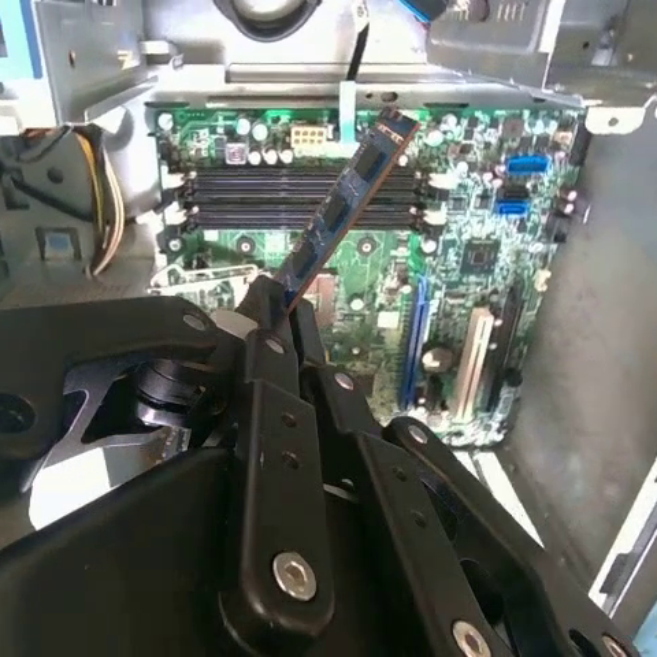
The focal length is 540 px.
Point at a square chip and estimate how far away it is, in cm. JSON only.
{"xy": [481, 252], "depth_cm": 33.7}
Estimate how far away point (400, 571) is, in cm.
7.1
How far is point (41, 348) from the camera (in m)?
0.082
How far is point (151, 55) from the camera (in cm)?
28.8
